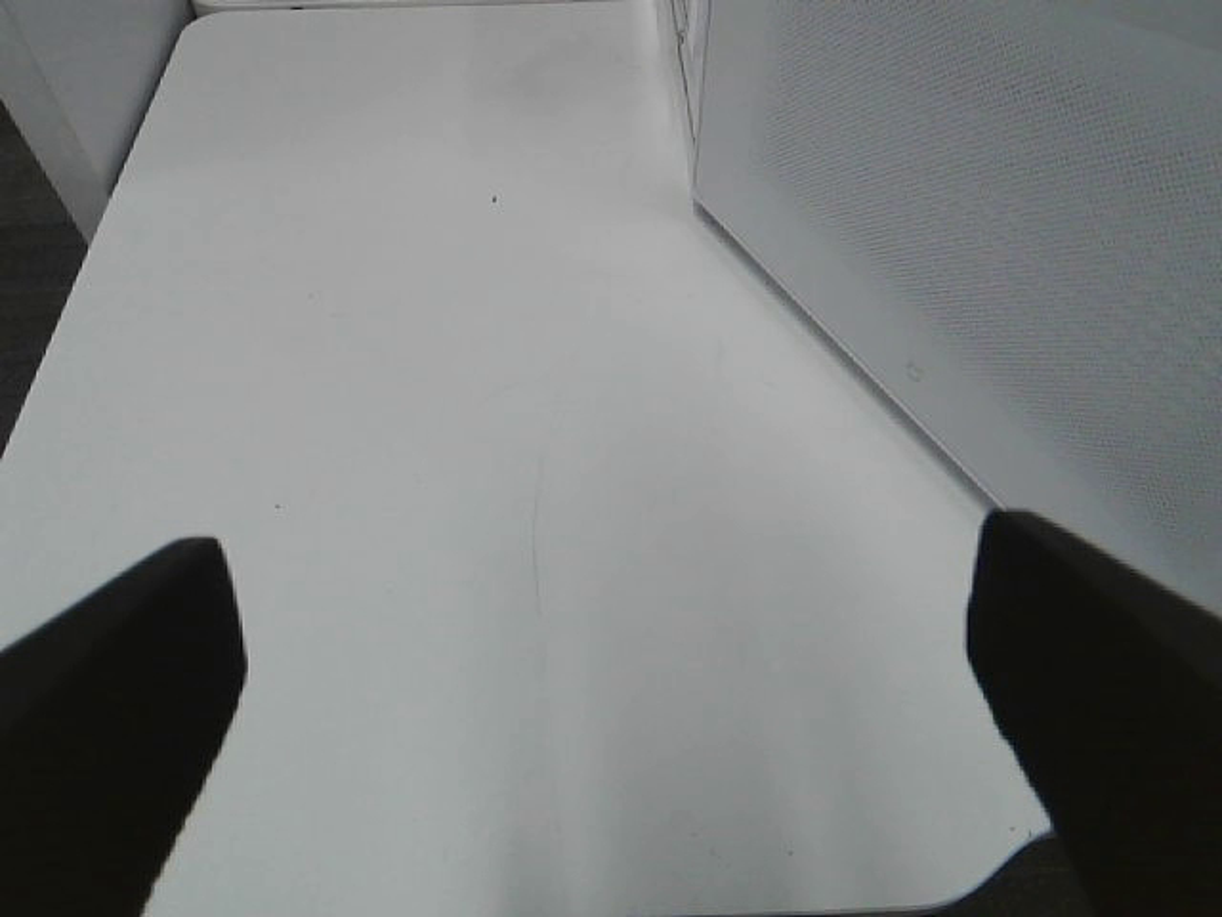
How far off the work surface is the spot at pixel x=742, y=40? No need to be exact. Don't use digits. Twelve centimetres
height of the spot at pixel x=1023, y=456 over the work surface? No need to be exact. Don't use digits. Five centimetres
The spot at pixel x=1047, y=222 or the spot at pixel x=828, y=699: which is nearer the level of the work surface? The spot at pixel x=828, y=699
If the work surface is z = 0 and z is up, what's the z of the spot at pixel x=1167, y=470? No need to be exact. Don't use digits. Ten centimetres
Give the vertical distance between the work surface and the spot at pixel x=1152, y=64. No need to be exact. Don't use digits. Twenty-one centimetres
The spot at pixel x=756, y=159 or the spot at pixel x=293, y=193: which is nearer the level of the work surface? The spot at pixel x=293, y=193
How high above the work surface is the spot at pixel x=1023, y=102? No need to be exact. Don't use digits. Eighteen centimetres
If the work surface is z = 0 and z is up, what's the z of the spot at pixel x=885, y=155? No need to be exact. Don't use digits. Thirteen centimetres
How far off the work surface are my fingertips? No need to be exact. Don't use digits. Twenty-five centimetres
